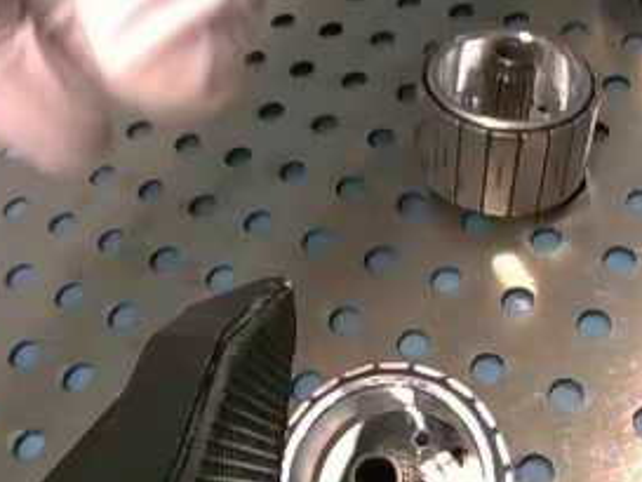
Taking depth into account, what's the distance between the spot at pixel (469, 245) and the spot at pixel (556, 144)?
3.0 centimeters.
Where along the depth axis is the spot at pixel (525, 259), counting from the camera?
19.4 centimeters.
the depth at the spot at pixel (469, 245)?
20.1 centimeters.
Any idea how far the spot at pixel (480, 271) is from the spot at pixel (567, 88)?
4.4 centimeters.
Let me know the depth of the spot at pixel (556, 144).
18.5 centimeters.
Find the distance between the spot at pixel (168, 233) and the camera.
22.3 centimeters.
Work out which of the spot at pixel (3, 266) and the spot at pixel (480, 271) is closer to the camera.
The spot at pixel (480, 271).
